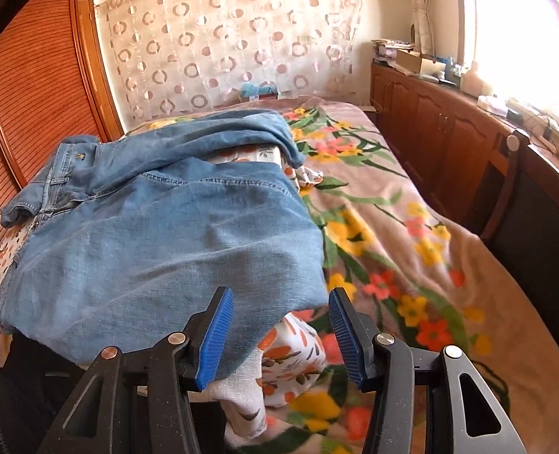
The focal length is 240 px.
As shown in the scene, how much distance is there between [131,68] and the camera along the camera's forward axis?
1.593 metres

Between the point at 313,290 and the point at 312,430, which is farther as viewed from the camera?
the point at 312,430

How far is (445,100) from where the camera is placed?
94.9cm

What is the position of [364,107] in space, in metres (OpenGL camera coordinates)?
(0.728, 1.040, -1.872)

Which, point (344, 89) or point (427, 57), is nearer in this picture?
point (427, 57)

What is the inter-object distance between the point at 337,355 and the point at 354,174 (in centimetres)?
53.4

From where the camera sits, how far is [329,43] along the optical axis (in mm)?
1549

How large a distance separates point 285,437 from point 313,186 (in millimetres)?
590

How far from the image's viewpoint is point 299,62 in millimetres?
1699

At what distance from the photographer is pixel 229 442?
0.723 feet

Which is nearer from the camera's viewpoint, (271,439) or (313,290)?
(313,290)

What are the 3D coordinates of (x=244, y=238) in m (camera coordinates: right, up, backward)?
(-0.027, -0.009, -0.189)

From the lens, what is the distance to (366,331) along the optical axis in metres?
0.080

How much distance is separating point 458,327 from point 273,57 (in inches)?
82.99

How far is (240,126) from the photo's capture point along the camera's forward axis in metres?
0.322

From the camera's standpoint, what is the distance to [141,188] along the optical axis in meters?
0.256

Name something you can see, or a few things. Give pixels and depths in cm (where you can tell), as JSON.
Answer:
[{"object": "dark chair", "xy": [534, 209]}, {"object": "jeans", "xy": [158, 232], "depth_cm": 20.8}, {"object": "floral blanket", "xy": [418, 239], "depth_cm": 49.6}]

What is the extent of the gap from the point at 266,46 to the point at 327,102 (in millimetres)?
813
